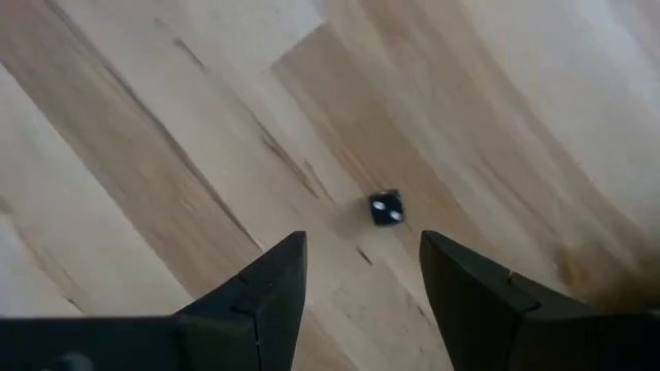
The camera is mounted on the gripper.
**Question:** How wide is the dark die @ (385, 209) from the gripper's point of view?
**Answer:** Roughly 1.4cm.

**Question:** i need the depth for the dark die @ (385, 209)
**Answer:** Roughly 14.8cm.

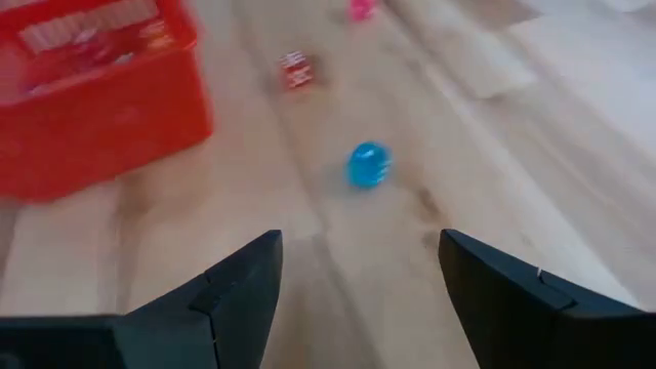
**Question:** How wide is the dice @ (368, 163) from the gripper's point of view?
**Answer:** Roughly 2.0cm.

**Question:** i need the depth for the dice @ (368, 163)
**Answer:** Roughly 14.1cm.

